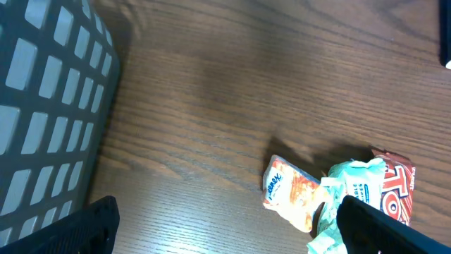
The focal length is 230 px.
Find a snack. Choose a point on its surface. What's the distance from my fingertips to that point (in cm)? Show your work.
Where the fingertips would meet: at (225, 208), depth ≈ 9.5 cm
Snack: at (294, 195), depth ≈ 21.5 cm
Forward = object depth - fingertip depth = 21.5 - 9.5 = 12.0 cm
Right of the fingertips ≈ 6.4 cm
Down from the fingertips ≈ 3.0 cm
Distance = √(forward² + right² + down²) = √(12.0² + 6.4² + 3.0²) = 13.9 cm
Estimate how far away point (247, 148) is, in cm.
26.0
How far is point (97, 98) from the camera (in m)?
0.22
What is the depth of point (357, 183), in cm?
21.6
